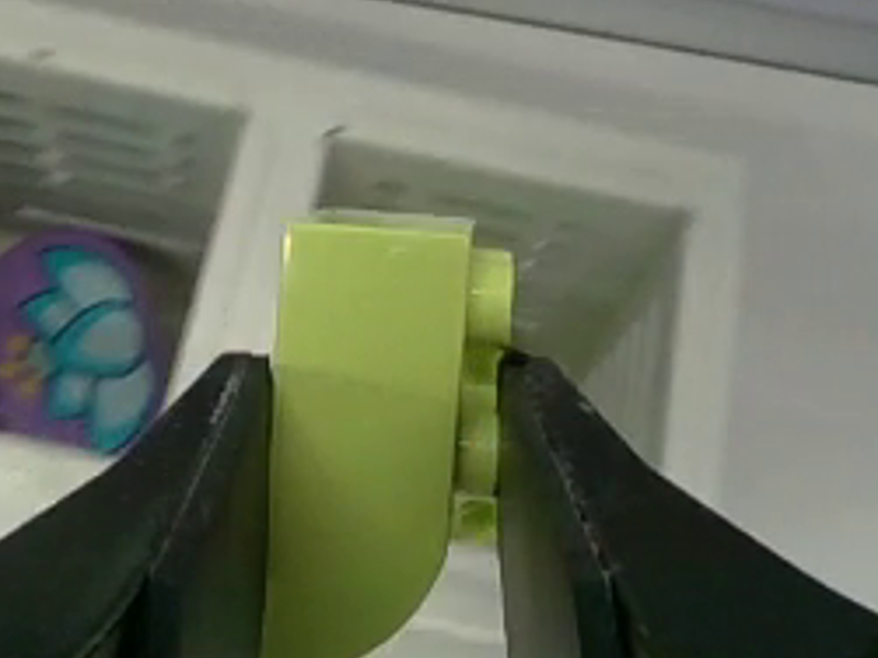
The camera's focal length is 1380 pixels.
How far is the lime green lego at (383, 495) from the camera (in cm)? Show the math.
True size ≈ 4.4 cm
Endpoints: (376, 650), (398, 213)
Apparent size = sqrt((398 - 376)^2 + (650 - 213)^2) = 438 px
Depth = focal length * true size / apparent size = 1380 * 4.4 / 438 = 13.9 cm
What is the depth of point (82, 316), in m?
0.326
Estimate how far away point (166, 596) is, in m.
0.082
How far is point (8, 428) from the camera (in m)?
0.314
